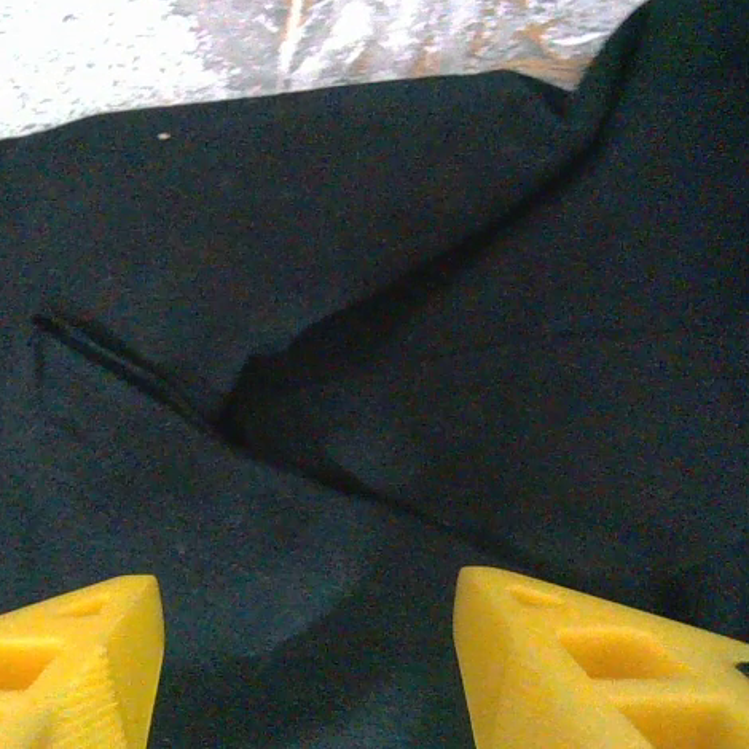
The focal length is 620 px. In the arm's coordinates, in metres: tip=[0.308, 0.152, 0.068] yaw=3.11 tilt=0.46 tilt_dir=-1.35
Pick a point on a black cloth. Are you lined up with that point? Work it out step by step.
Black cloth: pixel (418, 330)
Where the gripper would land: (333, 523)
Gap right in the image ≈ 0.020 m
Gap up in the image ≈ 0.044 m
Image right, in the arm's axes = (cos(yaw), sin(yaw)) = (cos(3.11), sin(3.11)) = (-1.000, 0.032)
Image up, in the arm's axes = (-sin(yaw), cos(yaw)) = (-0.032, -1.000)
Move = gap right * image right + gap up * image up = 0.020 * (-1.000, 0.032) + 0.044 * (-0.032, -1.000) = (-0.021, -0.043) m
Target = tip + move = (0.308, 0.152) + (-0.021, -0.043) = (0.287, 0.109) m
Distance to move = sqrt((-0.021)^2 + (-0.043)^2) = 0.048 m
Lined up (within 0.02 m)? 0.048 >= 0.02, so no
